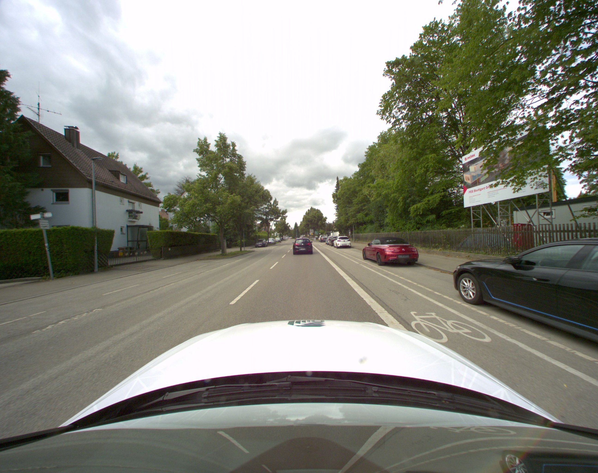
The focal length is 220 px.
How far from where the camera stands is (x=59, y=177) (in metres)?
16.9

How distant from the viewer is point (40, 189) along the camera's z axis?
16.7 meters

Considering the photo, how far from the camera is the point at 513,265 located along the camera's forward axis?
3.97 meters

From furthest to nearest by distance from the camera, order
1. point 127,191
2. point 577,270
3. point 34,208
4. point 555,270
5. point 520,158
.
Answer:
point 127,191, point 34,208, point 520,158, point 555,270, point 577,270

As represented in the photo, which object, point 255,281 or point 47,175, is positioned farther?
point 47,175

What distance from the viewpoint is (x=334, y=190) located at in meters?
61.6

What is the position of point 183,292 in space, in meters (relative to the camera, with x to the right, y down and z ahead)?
(-3.71, 1.74, 6.91)

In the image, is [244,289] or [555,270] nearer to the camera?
[555,270]

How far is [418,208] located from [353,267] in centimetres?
895

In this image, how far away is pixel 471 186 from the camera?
12.7m

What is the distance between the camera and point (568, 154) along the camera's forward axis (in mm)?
6473

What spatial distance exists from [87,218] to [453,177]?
1179 inches

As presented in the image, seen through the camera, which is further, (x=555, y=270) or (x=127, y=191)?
(x=127, y=191)

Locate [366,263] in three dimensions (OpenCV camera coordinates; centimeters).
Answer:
(350, 152, 1230)

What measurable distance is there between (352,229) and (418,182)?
23.3m

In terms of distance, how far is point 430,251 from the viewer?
48.4 feet

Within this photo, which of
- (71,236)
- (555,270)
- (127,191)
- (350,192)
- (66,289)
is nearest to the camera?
(555,270)

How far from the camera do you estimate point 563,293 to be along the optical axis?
3.14 m

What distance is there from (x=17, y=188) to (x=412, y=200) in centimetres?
2618

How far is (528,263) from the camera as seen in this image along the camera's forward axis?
3.88 meters

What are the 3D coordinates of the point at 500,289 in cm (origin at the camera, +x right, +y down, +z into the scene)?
(370, 100, 419)

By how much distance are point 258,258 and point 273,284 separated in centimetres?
997

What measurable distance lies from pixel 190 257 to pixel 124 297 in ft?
47.1
